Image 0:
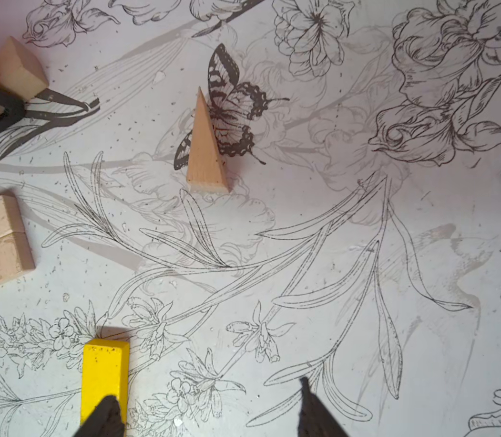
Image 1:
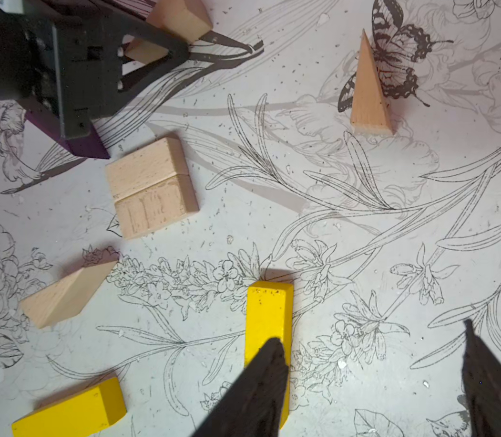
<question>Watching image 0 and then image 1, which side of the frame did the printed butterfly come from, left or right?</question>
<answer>left</answer>
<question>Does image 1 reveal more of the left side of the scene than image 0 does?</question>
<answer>yes</answer>
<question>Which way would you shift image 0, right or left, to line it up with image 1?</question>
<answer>right</answer>
